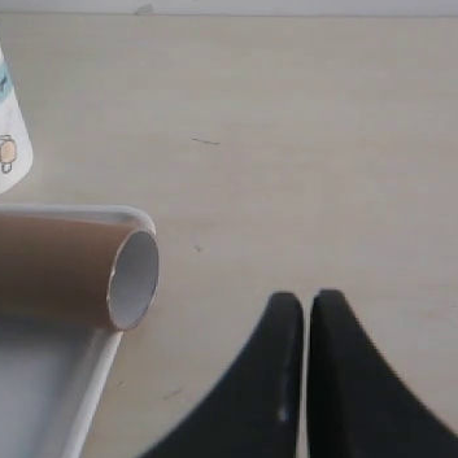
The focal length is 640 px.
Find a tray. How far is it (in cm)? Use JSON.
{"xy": [0, 393], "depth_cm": 30.5}
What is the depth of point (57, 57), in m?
0.59
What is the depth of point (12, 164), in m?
0.43
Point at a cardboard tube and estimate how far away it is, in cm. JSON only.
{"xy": [18, 265], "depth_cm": 30.4}
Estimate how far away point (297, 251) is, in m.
0.38
